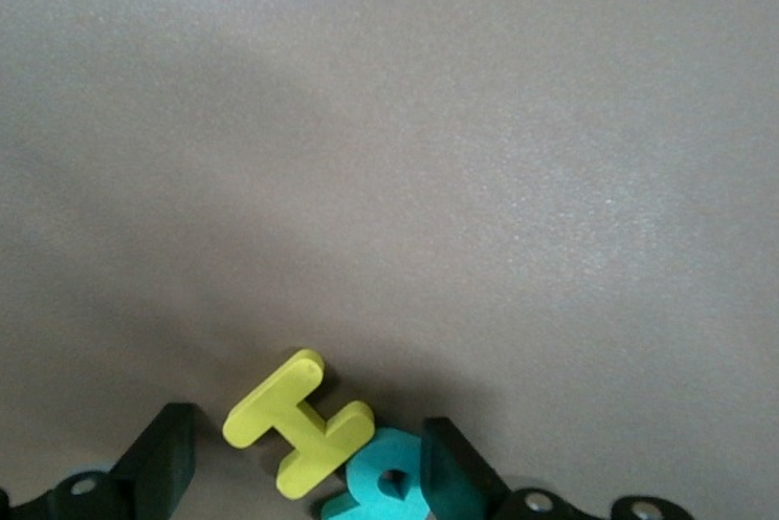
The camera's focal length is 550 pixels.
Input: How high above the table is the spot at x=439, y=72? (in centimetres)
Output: 0.0 cm.
